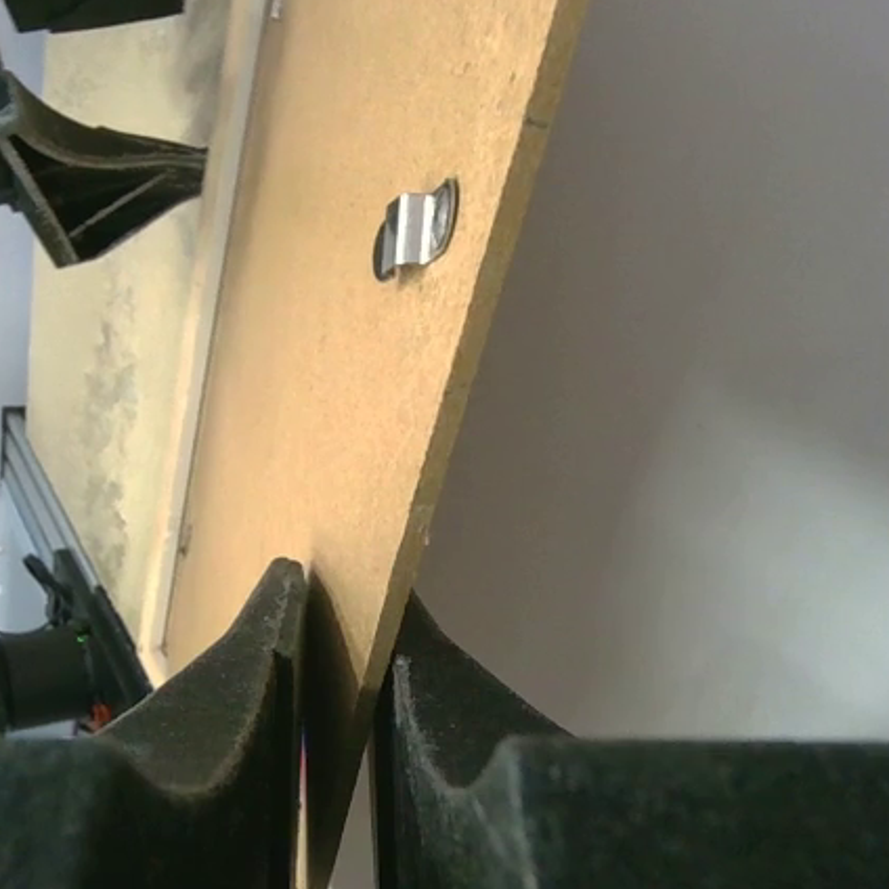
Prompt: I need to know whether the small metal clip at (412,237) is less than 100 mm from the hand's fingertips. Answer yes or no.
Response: Yes

